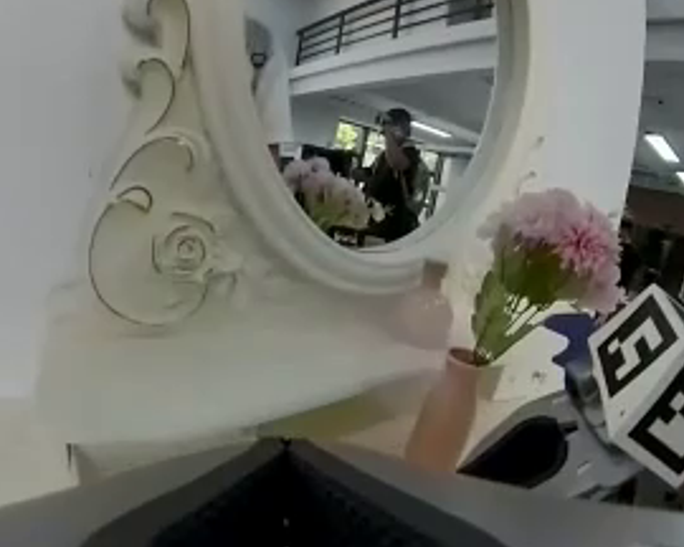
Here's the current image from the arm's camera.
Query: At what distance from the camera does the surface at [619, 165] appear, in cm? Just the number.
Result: 96.0
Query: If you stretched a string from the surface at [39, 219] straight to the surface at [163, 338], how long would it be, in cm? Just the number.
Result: 16.5
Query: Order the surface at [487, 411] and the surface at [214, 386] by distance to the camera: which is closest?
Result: surface at [214, 386]
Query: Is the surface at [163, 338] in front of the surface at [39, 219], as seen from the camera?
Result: no
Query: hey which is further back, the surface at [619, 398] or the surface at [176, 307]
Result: surface at [176, 307]
